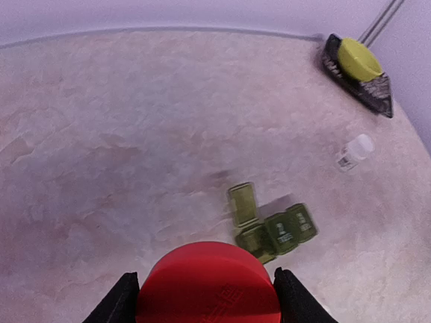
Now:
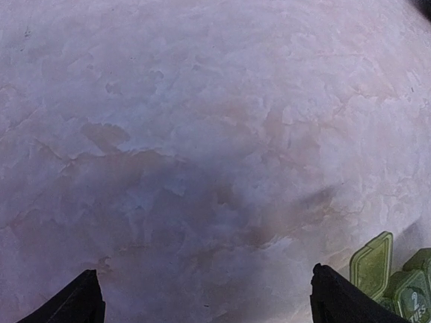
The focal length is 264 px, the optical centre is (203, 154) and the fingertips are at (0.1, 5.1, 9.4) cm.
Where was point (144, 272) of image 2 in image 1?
[129, 202]
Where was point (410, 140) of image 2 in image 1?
[285, 151]
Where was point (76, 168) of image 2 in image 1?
[96, 153]
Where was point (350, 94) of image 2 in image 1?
[244, 125]
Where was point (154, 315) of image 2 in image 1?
[133, 224]
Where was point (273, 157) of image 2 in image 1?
[195, 154]
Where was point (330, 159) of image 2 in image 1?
[227, 157]
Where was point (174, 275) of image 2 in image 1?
[144, 204]
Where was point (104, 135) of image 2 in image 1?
[111, 139]
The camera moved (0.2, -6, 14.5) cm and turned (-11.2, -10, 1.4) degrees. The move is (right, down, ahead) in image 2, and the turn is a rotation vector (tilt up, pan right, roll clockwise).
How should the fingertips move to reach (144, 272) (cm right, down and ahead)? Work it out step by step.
Same point in image 1: (129, 202)
Lens distortion: large, but it mostly cancels out here
Corrected for the turn = (129, 202) rotated by (11.2, 10, -1.4) degrees = (178, 150)
Shift in y = 150 - 272 = -122 px
Pixels from centre = 150 - 154 = -4 px
Depth = (focal length · move down - pixels from centre · move ahead) / shift = (264 · (-6) - (-4) · 14.5) / (-122) = (-1584 - (-58)) / (-122) = -1526 / (-122) = 12.5 cm
Right of the camera ≈ -3.0 cm
Down from the camera ≈ 6.1 cm
Offset = (right, down, depth) - fingertips = (-3.0, 6.1, 12.5) - (0.1, 5.1, 9.4) = (-3.1, 1.0, 3.1) cm
Between the fingers? no
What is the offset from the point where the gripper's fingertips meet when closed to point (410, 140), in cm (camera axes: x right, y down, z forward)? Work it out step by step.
Same point in image 1: (285, 151)
Lens distortion: too large to triangulate
Depth by eye ≈ 16.3 cm
Right of the camera ≈ 16.3 cm
Down from the camera ≈ -1.1 cm
Offset = (right, down, depth) - fingertips = (16.3, -1.1, 16.3) - (0.1, 5.1, 9.4) = (16.2, -6.2, 6.9) cm
Between the fingers? no
